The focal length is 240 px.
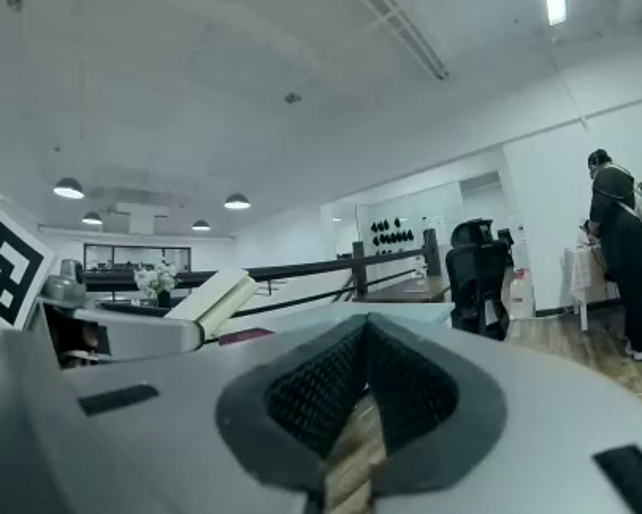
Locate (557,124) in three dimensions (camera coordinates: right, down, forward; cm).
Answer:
(246.7, -127.8, 148.9)

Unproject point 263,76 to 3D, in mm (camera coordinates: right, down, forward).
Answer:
(-865, -2308, 2618)

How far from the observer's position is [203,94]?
9.300 ft

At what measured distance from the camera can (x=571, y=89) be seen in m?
1.252

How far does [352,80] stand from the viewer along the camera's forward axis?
267.3 centimetres

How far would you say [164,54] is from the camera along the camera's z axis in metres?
2.046

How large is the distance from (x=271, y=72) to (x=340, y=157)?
1783mm

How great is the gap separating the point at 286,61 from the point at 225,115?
1.483 m

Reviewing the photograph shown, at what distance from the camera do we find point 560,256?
5.757ft

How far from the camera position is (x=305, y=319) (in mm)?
1295

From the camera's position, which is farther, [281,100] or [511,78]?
[281,100]

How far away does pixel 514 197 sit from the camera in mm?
3109

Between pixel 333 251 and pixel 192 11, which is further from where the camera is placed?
pixel 333 251

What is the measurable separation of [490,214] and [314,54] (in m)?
4.597

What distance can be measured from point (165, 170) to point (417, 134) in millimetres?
5340

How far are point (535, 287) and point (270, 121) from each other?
450.5 cm

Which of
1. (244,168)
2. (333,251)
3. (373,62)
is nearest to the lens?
(373,62)

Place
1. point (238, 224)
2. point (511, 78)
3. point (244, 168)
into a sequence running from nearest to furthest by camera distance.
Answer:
point (511, 78)
point (244, 168)
point (238, 224)

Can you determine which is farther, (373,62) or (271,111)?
(271,111)

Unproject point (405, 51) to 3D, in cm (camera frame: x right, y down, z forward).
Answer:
(95.1, -248.8, 210.4)

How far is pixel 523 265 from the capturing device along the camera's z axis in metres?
2.479

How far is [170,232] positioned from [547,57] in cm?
829.6

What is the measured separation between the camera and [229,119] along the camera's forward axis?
3486 mm
